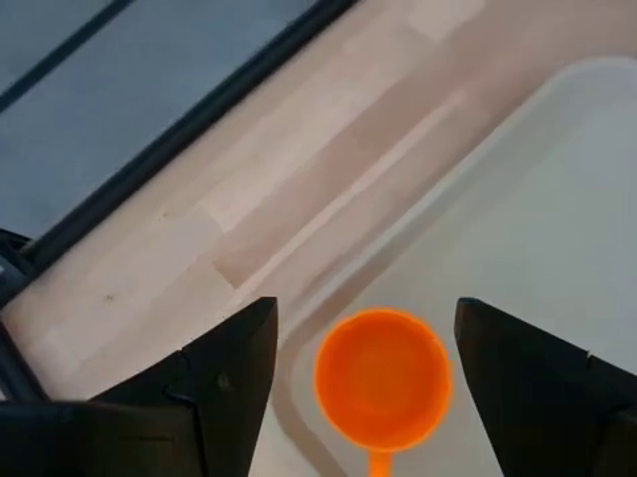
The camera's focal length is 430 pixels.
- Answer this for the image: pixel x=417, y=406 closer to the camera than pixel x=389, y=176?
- Yes.
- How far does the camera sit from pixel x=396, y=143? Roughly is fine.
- It's about 415 millimeters away.
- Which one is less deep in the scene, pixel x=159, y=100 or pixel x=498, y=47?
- Should be pixel x=498, y=47.
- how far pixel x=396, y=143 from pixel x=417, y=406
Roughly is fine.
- Approximately 244 millimeters.
